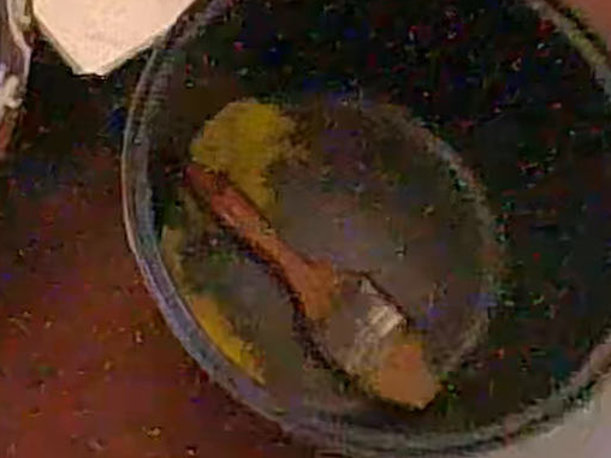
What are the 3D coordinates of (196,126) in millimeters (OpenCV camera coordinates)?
(-60, -57, 521)

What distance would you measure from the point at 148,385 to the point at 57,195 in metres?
0.116

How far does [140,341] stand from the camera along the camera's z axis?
0.519 m

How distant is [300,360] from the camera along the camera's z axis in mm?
531

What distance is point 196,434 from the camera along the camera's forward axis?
52.2cm

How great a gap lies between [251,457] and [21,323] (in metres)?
0.146

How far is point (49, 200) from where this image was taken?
1.647 ft

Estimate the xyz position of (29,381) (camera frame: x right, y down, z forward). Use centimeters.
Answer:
(-14.7, 8.3, 49.5)

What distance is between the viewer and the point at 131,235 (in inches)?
20.11

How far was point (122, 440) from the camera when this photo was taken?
20.14 inches

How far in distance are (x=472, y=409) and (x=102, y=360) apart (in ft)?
0.641

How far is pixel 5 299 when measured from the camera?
496 mm

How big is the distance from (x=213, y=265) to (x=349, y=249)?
76 millimetres

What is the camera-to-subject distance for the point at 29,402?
1.620ft

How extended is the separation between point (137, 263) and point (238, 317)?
0.065 m

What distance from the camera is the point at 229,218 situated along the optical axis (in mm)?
529

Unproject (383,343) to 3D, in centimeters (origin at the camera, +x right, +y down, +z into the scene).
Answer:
(4.0, 6.1, 52.1)

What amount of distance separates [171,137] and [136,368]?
0.129 metres
